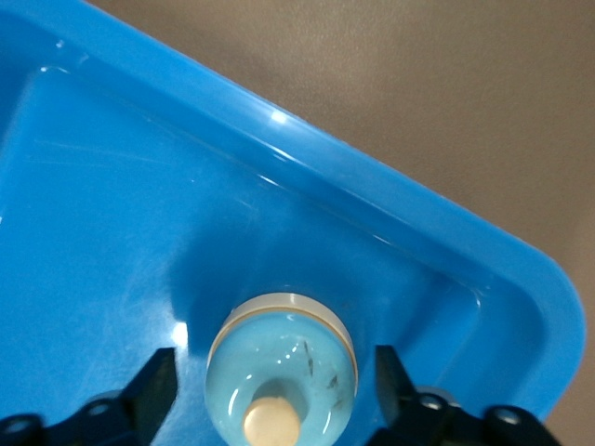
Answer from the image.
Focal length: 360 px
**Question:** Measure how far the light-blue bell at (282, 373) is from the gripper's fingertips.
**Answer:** I estimate 3.6 cm.

